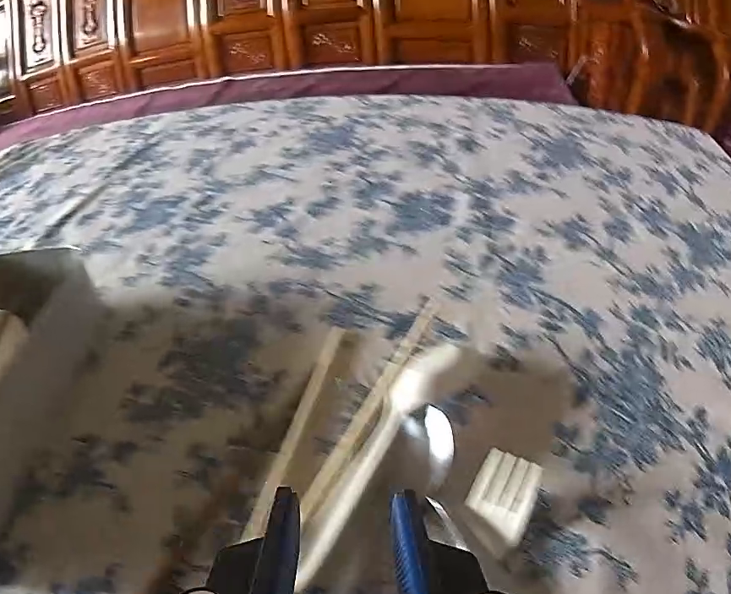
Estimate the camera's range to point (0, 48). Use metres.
1.281 metres.
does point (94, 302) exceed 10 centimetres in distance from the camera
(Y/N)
Y.
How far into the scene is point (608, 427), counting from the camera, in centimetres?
22.9 centimetres.
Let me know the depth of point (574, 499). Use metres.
0.202 metres.
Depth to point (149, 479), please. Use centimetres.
22.3 centimetres.
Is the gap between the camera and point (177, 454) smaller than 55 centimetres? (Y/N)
Y.
